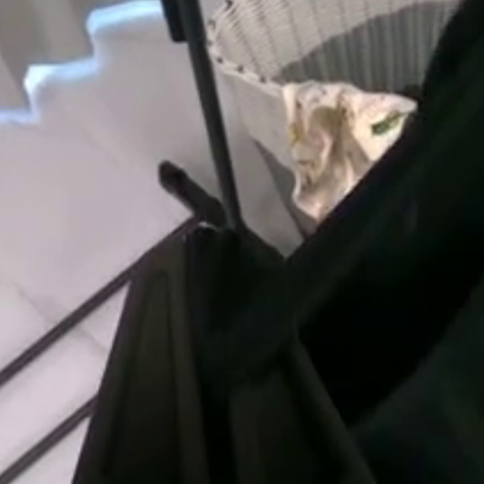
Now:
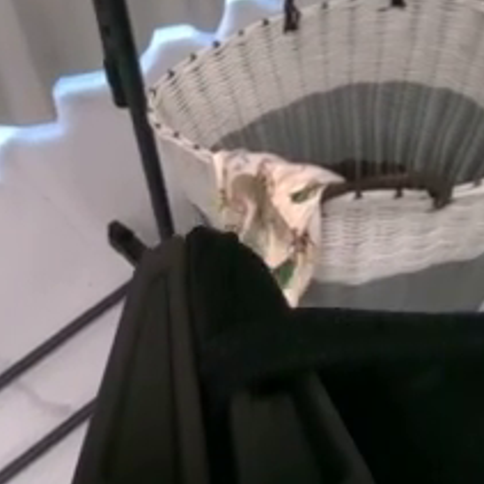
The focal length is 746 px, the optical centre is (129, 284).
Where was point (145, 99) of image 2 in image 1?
[204, 32]
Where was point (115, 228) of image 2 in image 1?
[166, 168]
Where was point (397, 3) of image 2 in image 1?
out of view
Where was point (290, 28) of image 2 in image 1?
out of view
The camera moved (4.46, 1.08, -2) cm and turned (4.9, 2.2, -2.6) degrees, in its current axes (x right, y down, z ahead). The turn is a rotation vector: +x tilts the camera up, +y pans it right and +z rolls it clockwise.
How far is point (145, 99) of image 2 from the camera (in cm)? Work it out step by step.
Same point in image 1: (204, 32)
Lens distortion: small
With the camera's turn undone = (204, 32) rotated by (-4.9, -2.2, 2.6) degrees = (183, 105)
Parallax in x = 183 - 145 = 38 px
Pixels from centre = 183 - 129 = 54 px
Depth = (focal length * move right - pixels from centre * move ahead) / parallax = (746 * 4.46 - 54 * (-2)) / 38 = (3327.16 - (-108)) / 38 = 3435.16 / 38 = 90.4 cm
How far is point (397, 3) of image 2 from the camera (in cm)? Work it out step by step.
Same point in image 1: out of view, so can't triangulate
Estimated depth ~ 91.5 cm
